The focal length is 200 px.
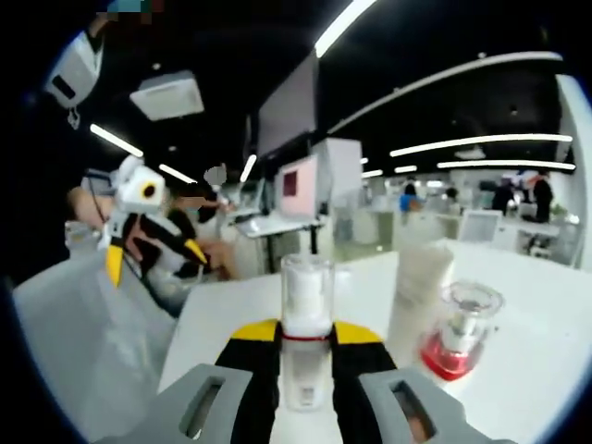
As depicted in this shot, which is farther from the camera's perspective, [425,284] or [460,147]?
[460,147]

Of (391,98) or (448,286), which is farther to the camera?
(391,98)

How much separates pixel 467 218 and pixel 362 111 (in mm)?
3031

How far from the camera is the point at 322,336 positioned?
0.302 feet

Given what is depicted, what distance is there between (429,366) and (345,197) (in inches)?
170.84

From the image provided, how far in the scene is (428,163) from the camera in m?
3.89

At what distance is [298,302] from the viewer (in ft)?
0.30

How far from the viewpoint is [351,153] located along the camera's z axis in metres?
4.53

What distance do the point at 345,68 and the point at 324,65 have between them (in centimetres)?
32.2

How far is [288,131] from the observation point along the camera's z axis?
0.67m

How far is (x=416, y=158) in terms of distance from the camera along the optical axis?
4.09 metres

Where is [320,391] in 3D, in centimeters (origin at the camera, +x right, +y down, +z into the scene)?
(0.8, 10.5, 9.6)

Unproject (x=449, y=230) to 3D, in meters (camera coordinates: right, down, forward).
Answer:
(1.762, -0.005, 2.000)

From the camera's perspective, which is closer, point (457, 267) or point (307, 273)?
point (307, 273)

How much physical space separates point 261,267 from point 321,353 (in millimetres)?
1783

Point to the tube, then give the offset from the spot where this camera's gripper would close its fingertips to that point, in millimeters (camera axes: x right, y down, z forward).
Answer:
(307, 305), offset (-12, -19, -37)

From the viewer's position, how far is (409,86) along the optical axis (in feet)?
6.67

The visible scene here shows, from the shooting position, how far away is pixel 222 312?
36.0cm

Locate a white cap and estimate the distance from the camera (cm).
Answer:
(306, 324), 9.1 cm
